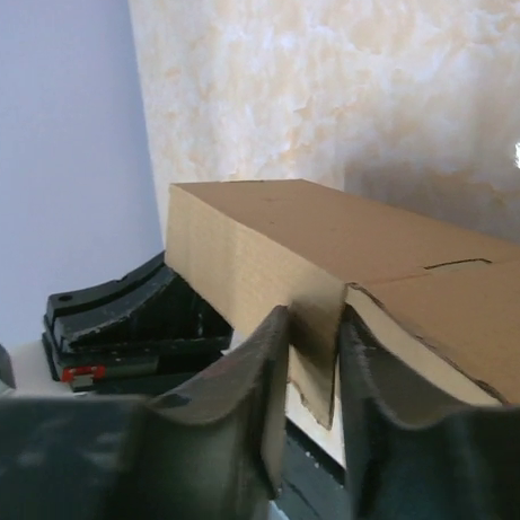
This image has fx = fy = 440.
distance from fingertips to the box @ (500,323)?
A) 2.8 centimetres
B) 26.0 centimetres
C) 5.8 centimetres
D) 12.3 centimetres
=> C
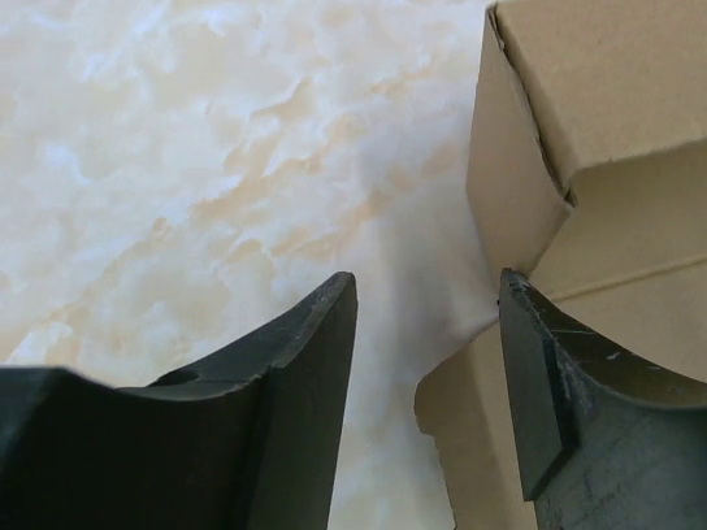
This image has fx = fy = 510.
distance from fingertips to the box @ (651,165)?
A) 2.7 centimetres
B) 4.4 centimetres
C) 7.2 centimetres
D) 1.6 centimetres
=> C
